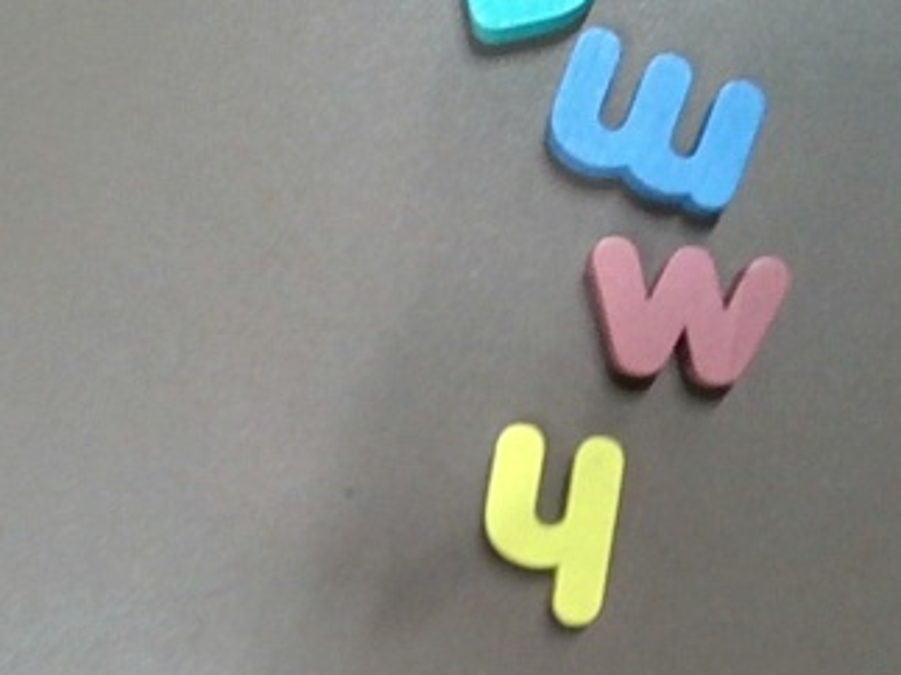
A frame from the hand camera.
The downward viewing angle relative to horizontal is 85 degrees.
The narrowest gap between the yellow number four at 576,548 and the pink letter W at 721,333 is 1.1 cm.
